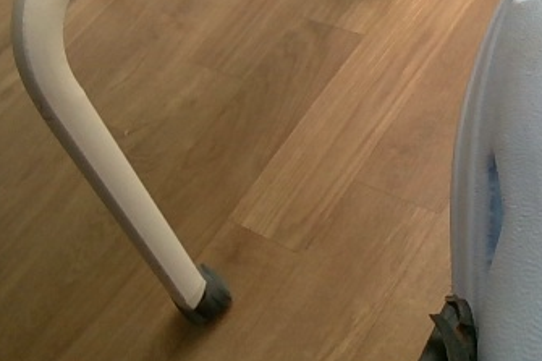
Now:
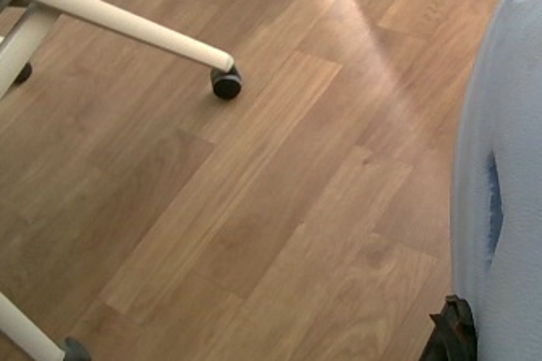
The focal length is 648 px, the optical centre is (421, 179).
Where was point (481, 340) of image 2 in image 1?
on the gripper
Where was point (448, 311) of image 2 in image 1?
on the gripper
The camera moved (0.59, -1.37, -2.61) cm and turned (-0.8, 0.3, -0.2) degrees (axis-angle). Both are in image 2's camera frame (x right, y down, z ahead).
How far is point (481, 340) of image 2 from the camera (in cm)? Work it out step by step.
Match in image 1: it moves with the camera, so can't triangulate
Estimated depth ~ 7.5 cm
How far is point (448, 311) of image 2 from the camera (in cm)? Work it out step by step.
Match in image 1: it moves with the camera, so can't triangulate
Estimated depth ~ 8.2 cm
